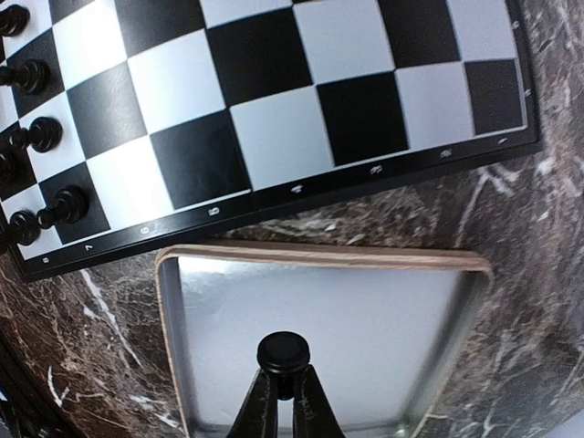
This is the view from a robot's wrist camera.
Prompt: Estimate depth: the spot at pixel (318, 224). (Unit: meters) Roughly is fine.
Response: About 0.14 m.

Prompt: Is the gap between the camera and the spot at pixel (20, 247) smaller than 0.055 m? Reply YES or NO.
Response: NO.

Prompt: Is the distance from the camera to the spot at pixel (109, 78) smaller than the distance from the camera to the spot at pixel (529, 217)? Reply YES or NO.
Response: YES.

Prompt: Between the spot at pixel (308, 109) and the spot at pixel (351, 248), what's closest to the camera?
Response: The spot at pixel (308, 109).

